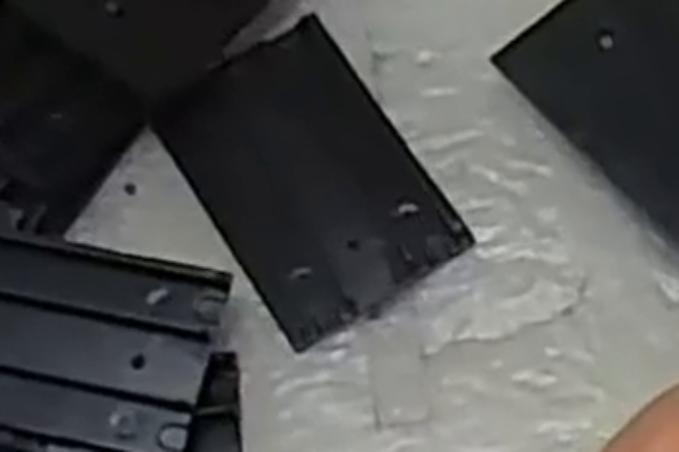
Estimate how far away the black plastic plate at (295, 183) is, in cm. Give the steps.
Endpoints: (220, 63), (390, 302)
Physical size: about 5.1 cm
Apparent size = sqrt((390 - 220)^2 + (302 - 63)^2) = 293 px
Focal length: about 1500 px
Depth = focal length * physical size / apparent size = 1500 * 5.1 / 293 = 26.1 cm
